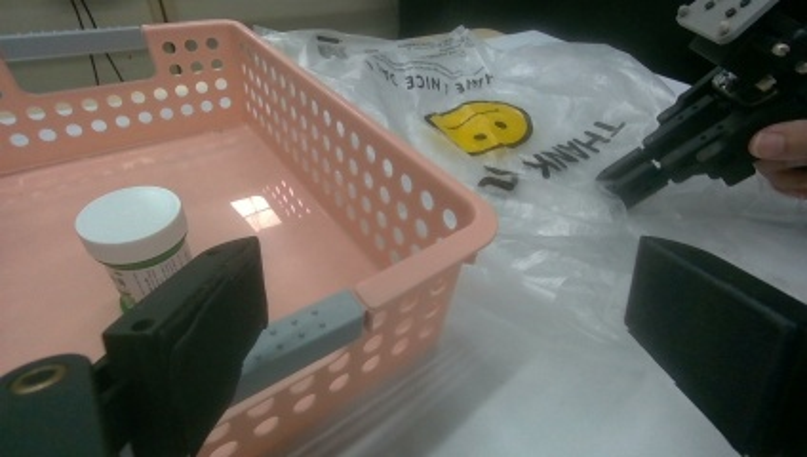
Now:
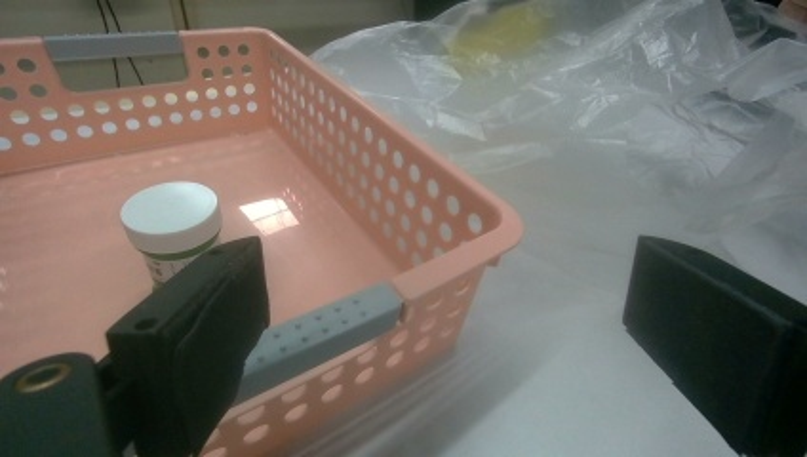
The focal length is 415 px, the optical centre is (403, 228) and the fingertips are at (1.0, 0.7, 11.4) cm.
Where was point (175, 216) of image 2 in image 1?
[133, 224]
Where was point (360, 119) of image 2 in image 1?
[331, 112]
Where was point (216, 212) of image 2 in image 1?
[178, 218]
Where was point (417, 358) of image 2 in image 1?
[397, 361]
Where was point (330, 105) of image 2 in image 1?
[301, 99]
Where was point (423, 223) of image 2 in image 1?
[399, 220]
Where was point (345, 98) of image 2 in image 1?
[315, 90]
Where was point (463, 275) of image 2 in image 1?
[436, 275]
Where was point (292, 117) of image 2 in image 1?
[266, 112]
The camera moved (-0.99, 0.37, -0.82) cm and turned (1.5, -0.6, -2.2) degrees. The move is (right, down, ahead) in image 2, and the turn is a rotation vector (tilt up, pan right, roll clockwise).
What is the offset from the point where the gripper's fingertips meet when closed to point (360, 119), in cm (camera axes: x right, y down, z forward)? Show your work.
In image 1: (331, 112)
Lens distortion: small
With the camera's turn undone = (331, 112) rotated by (-1.5, 0.6, 2.2) degrees = (340, 121)
Disparity in x = 340 - 360 = -20 px
Pixels from centre = 340 - 403 = -63 px
Depth = (focal length · move right - pixels from centre · move ahead) / disparity = (415 · (-0.99) - (-63) · (-0.82)) / (-20) = (-410.85 - 51.66) / (-20) = -462.51 / (-20) = 23.1 cm
Right of the camera = (x - centre x) · depth / focal length = (360 - 403) · 23.1 / 415 = -2.4 cm
Down from the camera = (y - centre y) · depth / focal length = (119 - 228) · 23.1 / 415 = -6.1 cm
From the fingertips = (right, down, depth) - fingertips = (-2.4, -6.1, 23.1) - (1.0, 0.7, 11.4) = (-3.4, -6.8, 11.7) cm
Would closing now pinch that exact spot? no
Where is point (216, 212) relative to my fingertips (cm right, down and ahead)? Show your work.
In image 1: (178, 218)
Lens distortion: small
With the camera's turn undone = (178, 218) rotated by (-1.5, 0.6, 2.2) degrees = (184, 220)
Disparity in x = 184 - 216 = -32 px
Pixels from centre = 184 - 403 = -219 px
Depth = (focal length · move right - pixels from centre · move ahead) / disparity = (415 · (-0.99) - (-219) · (-0.82)) / (-32) = (-410.85 - 179.58) / (-32) = -590.43 / (-32) = 18.5 cm
Right of the camera = (x - centre x) · depth / focal length = (216 - 403) · 18.5 / 415 = -8.3 cm
Down from the camera = (y - centre y) · depth / focal length = (212 - 228) · 18.5 / 415 = -0.7 cm
From the fingertips = (right, down, depth) - fingertips = (-8.3, -0.7, 18.5) - (1.0, 0.7, 11.4) = (-9.3, -1.4, 7.1) cm
Would closing now pinch that exact spot? no
